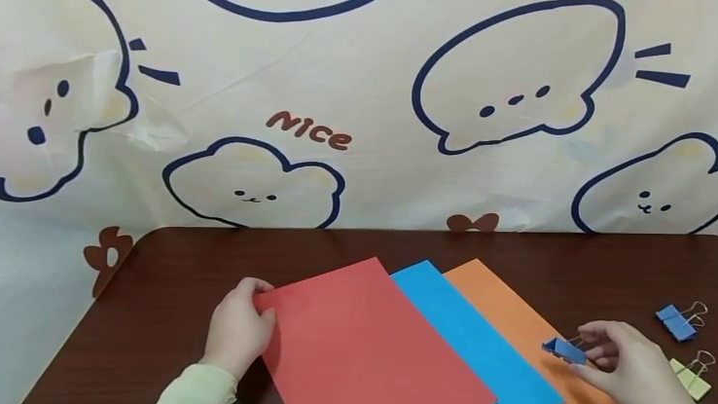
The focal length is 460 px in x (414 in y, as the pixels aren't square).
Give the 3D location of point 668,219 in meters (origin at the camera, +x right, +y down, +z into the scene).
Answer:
(0.497, 0.031, 0.690)

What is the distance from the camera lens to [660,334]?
571 millimetres

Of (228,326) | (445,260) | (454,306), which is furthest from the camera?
(445,260)

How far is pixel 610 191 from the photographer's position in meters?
0.663

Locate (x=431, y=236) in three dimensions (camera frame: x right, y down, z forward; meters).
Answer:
(0.122, 0.065, 0.772)

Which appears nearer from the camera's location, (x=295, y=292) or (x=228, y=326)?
(x=228, y=326)

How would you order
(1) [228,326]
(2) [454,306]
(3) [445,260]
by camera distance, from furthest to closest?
(3) [445,260], (2) [454,306], (1) [228,326]

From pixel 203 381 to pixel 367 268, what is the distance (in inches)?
11.07

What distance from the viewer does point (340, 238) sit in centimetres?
78.5

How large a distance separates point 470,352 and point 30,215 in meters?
0.535

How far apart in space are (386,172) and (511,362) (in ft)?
1.090

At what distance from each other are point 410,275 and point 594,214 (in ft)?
1.023

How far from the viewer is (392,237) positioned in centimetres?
77.6

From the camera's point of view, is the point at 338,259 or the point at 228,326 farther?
the point at 338,259

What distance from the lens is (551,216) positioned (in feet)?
2.333

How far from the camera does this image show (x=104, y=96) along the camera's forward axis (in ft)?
2.001

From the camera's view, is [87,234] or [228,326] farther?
[87,234]

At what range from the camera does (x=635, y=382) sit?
42.1 centimetres

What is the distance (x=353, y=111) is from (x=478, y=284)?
32.2 centimetres

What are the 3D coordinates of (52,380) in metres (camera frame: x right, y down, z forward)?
(-0.350, 0.229, 0.584)

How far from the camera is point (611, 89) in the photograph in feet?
1.902

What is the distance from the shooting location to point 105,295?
0.700 m

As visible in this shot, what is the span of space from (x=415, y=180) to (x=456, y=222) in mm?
124
